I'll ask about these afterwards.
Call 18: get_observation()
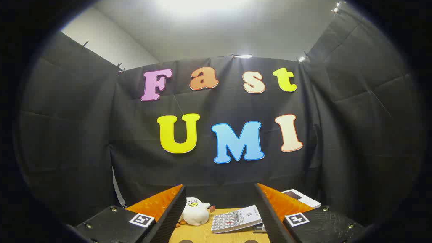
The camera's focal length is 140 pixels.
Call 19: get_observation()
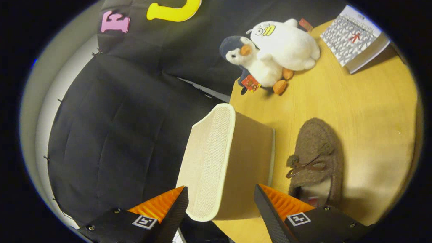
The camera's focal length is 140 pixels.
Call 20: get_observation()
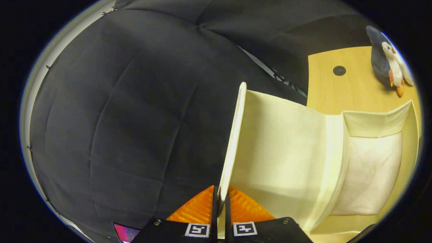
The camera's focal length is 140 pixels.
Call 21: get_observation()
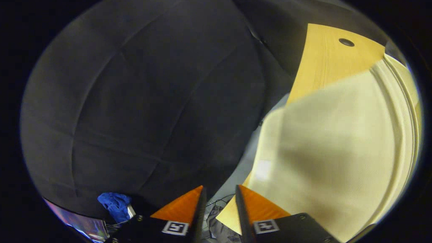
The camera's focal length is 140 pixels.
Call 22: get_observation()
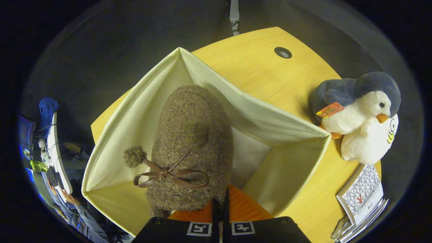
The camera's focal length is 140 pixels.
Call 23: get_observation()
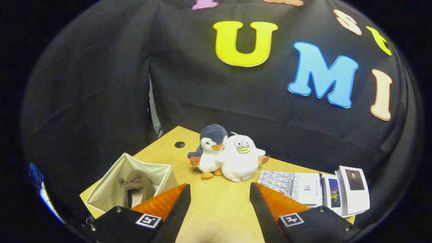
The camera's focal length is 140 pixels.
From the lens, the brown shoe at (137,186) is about 31.2 cm away.
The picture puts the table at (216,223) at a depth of 31.4 cm.
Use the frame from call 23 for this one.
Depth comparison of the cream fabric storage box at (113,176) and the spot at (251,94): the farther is the spot at (251,94).
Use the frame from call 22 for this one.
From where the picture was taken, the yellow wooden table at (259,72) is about 31.6 cm away.
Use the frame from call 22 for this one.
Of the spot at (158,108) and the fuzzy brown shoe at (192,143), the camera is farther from the spot at (158,108).
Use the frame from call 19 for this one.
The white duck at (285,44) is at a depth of 24.9 cm.
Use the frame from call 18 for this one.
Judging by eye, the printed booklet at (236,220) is 47.7 cm from the camera.
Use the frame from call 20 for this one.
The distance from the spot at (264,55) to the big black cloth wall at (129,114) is 82.4 cm.
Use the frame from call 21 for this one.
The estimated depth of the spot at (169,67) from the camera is 41.0 cm.
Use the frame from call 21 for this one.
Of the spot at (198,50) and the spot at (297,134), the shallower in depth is the spot at (297,134).
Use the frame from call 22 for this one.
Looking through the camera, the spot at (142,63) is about 59.9 cm away.
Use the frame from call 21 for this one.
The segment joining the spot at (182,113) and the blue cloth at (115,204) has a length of 55.9 cm.
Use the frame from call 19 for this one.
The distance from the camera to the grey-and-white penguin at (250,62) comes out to 34.1 cm.
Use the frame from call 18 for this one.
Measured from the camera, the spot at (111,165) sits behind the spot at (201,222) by 38.6 cm.
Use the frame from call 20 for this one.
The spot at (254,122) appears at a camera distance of 18.7 cm.
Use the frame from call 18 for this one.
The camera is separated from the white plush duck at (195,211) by 53.2 cm.
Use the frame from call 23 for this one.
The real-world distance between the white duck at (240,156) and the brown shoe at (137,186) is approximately 35.3 cm.
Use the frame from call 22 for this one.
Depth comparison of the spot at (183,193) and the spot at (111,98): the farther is the spot at (111,98).
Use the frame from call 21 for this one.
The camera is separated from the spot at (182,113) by 47.6 cm.
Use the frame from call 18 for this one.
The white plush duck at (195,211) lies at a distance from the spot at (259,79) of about 127.4 cm.
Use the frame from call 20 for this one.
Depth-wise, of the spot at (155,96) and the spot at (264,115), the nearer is the spot at (264,115).
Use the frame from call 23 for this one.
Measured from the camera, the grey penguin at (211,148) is 44.7 cm away.
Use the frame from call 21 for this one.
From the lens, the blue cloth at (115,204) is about 37.2 cm away.
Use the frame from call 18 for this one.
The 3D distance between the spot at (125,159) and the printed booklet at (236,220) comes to 99.8 cm.
